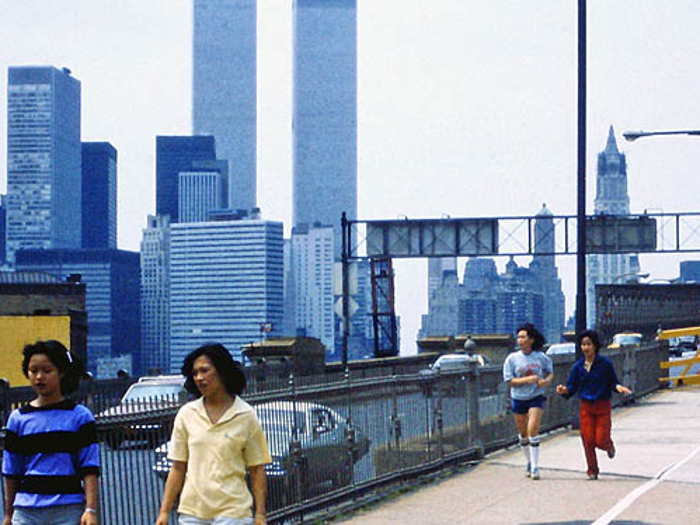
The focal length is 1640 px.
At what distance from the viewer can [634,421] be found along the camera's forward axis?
92.7 feet

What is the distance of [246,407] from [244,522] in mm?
610

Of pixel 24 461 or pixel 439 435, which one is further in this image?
pixel 439 435

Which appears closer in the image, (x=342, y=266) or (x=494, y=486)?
(x=494, y=486)

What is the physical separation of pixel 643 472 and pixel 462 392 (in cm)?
265

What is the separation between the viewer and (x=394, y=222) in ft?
262

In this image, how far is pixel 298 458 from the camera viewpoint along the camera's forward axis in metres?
15.2

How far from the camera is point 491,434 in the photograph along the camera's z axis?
881 inches

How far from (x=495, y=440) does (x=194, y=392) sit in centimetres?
1414

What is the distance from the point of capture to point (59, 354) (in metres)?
8.55

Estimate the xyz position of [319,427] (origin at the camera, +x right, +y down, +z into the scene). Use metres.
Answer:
(-0.30, 1.59, 15.77)

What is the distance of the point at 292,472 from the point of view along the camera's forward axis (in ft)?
49.0

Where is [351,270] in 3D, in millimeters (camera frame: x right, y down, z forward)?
(66, 360, 76047)

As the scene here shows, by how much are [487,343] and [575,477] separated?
55.9 metres

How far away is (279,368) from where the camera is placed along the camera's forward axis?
47819 millimetres

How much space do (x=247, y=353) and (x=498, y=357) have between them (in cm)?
1020

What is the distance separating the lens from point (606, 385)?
18.4 metres

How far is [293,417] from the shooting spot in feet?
49.3

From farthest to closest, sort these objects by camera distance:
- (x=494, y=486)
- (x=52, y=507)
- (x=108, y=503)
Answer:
(x=494, y=486) > (x=108, y=503) > (x=52, y=507)

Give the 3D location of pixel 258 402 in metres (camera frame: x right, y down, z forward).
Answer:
(-0.80, 1.22, 14.32)

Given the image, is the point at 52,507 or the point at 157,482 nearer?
the point at 52,507

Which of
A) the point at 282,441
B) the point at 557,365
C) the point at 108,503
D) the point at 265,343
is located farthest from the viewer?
the point at 265,343

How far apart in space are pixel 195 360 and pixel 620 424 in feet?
65.1
